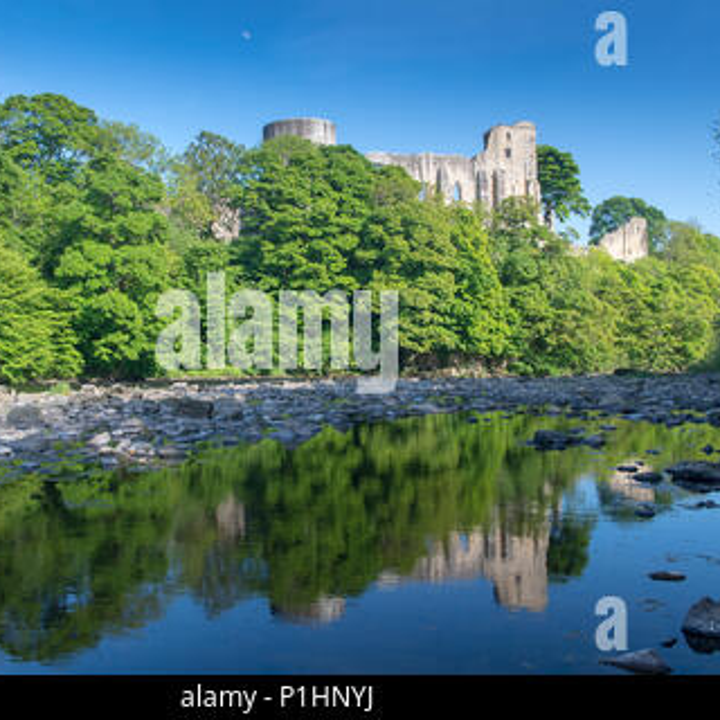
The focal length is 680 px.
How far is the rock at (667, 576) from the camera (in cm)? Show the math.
Edges: (648, 575), (686, 577)
True span ≈ 30.8 cm
Span in the image = √((686 − 648)² + (577 − 575)²) = 38 px
Distance from the camera = focal length × true span ÷ span in the image = 680 × 30.8 ÷ 38 = 551.2 cm
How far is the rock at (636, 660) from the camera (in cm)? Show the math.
Edges: (601, 662), (666, 662)
True span ≈ 37.1 cm
Span in the image = 666 − 601 = 65 px
Distance from the camera = focal length × true span ÷ span in the image = 680 × 37.1 ÷ 65 = 388.1 cm
